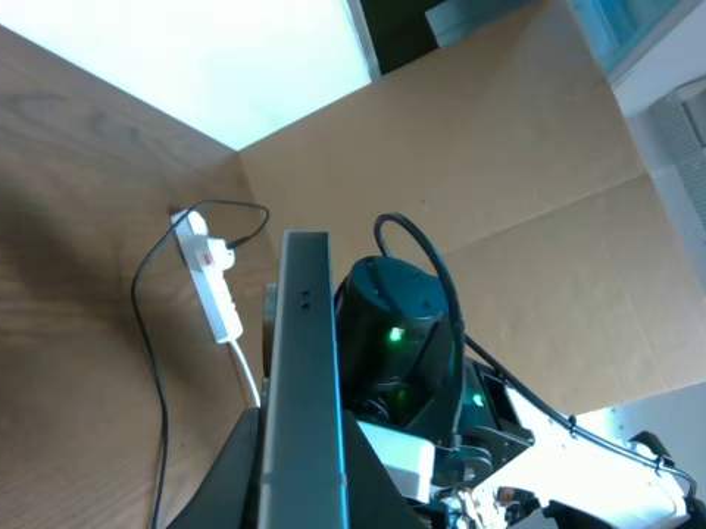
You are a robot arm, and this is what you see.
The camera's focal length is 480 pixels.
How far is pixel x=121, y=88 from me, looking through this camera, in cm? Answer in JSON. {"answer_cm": 70.0}
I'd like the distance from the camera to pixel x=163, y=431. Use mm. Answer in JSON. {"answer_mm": 507}
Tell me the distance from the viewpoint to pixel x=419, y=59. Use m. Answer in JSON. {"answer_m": 1.030}
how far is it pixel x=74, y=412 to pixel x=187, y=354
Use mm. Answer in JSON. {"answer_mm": 214}
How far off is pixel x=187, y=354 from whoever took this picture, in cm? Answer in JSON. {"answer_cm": 61.2}
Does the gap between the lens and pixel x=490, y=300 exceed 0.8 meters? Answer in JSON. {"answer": true}
